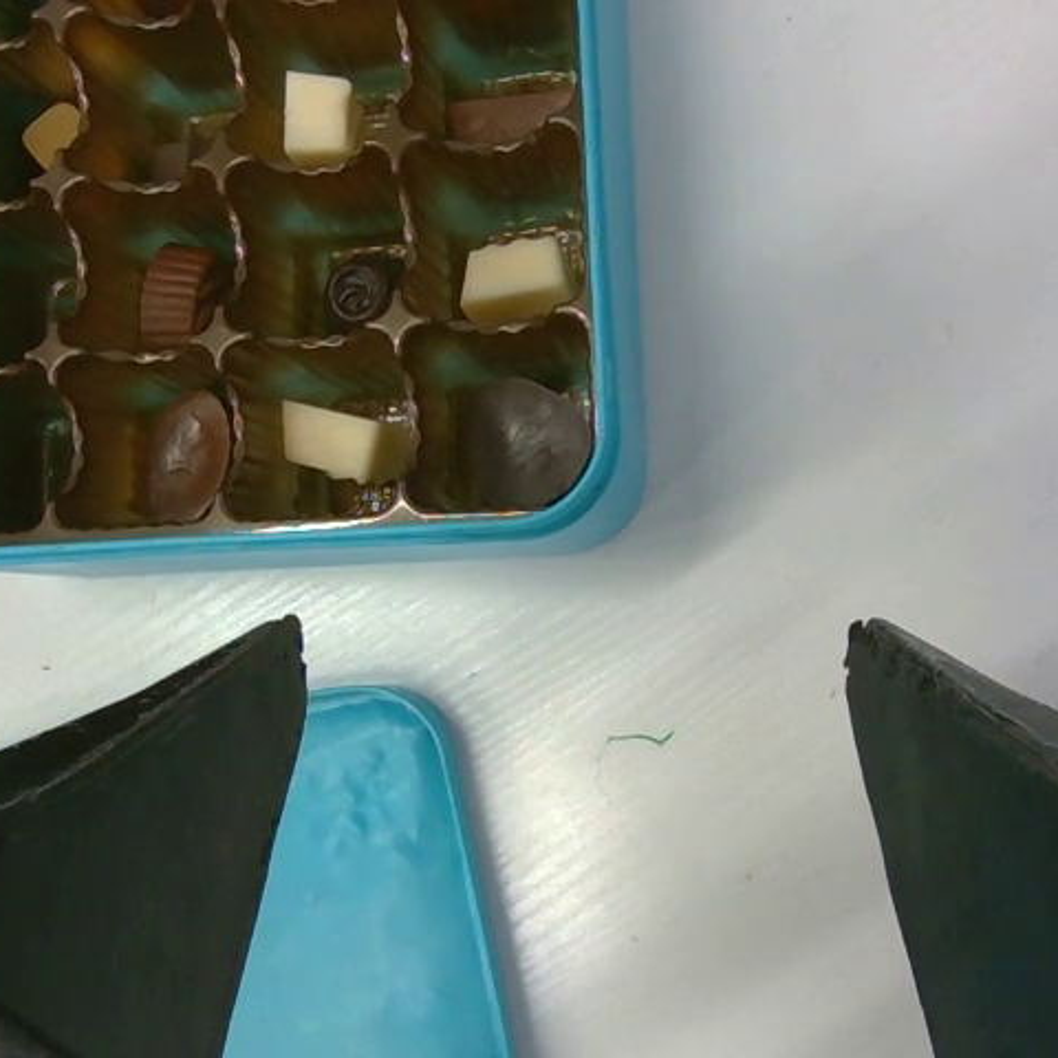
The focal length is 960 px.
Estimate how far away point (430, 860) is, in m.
0.246
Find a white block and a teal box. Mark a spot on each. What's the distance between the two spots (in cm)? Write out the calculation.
White block: at (519, 285), depth ≈ 22.7 cm
Teal box: at (12, 384), depth ≈ 23.7 cm
Offset across the image ≈ 13.0 cm
Depth offset = 23.7 - 22.7 = 1.0 cm
Total distance = √(offset across the image² + depth offset²) = √(13.0² + 1.0²) = 13.0 cm
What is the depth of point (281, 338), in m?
0.222
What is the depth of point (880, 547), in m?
0.236
